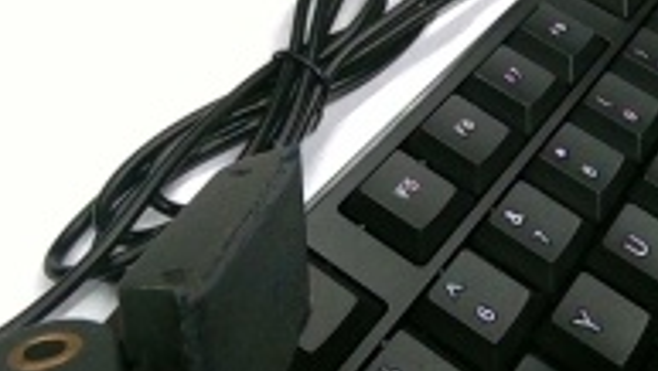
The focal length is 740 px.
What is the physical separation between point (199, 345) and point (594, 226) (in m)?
0.09

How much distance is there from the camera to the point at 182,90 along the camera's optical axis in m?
0.18

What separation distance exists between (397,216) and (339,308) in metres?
0.02

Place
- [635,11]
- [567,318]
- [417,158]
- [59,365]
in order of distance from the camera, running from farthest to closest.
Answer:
[635,11] > [417,158] > [567,318] > [59,365]

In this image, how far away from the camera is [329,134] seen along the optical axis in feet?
0.57

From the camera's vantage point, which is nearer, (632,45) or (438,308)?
(438,308)

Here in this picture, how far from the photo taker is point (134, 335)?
6.8 centimetres

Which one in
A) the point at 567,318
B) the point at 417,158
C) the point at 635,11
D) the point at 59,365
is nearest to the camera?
the point at 59,365

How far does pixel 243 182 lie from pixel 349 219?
5.5 cm

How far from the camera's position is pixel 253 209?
81 millimetres

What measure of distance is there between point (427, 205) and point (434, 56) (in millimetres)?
65

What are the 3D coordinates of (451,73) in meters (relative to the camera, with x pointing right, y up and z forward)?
(0.027, 0.024, 0.157)

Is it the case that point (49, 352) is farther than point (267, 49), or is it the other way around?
point (267, 49)

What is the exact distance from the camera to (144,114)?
0.584 feet

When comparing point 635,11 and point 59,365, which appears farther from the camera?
point 635,11

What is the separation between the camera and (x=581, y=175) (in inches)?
5.47

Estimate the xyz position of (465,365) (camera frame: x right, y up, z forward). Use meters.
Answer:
(0.023, -0.030, 0.122)

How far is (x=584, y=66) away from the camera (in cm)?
16.0

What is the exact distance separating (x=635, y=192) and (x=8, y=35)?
15.1 centimetres

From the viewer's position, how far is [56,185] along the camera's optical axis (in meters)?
0.17

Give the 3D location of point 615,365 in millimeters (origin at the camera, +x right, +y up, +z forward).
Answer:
(48, -30, 118)

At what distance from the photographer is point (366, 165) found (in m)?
0.14
